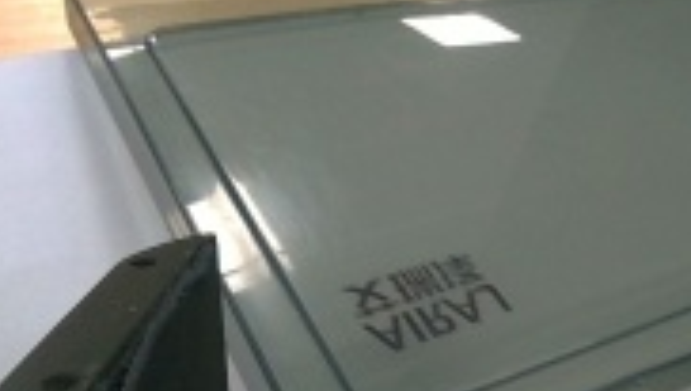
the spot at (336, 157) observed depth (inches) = 7.0
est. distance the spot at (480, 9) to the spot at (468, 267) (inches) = 3.5
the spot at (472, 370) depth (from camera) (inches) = 5.7
